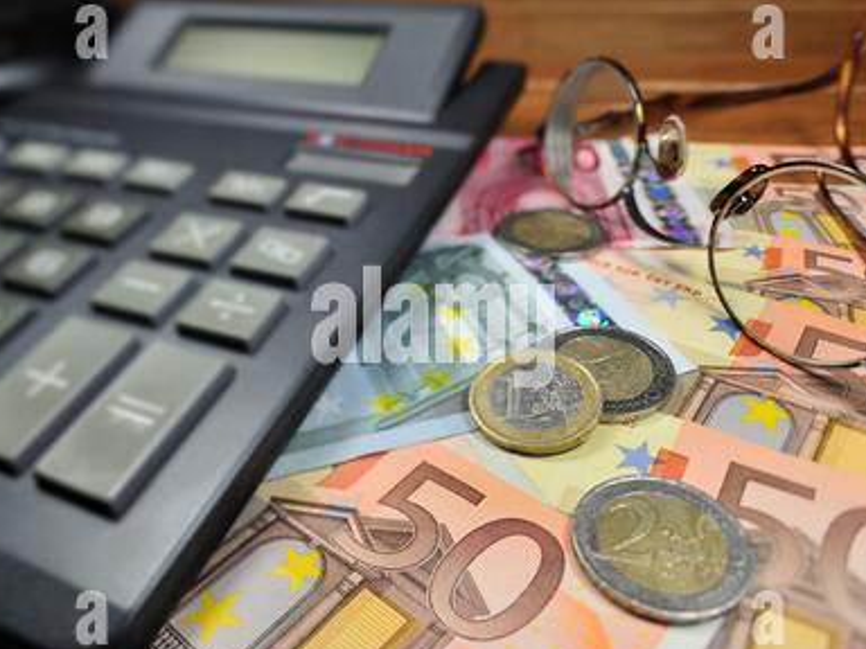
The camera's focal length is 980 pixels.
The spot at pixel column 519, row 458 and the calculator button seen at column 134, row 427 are 6 cm apart.
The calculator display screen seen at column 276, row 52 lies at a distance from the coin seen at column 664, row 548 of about 18 cm.
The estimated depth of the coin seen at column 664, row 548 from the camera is 13 cm.
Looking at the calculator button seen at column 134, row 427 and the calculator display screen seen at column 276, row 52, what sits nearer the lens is the calculator button.
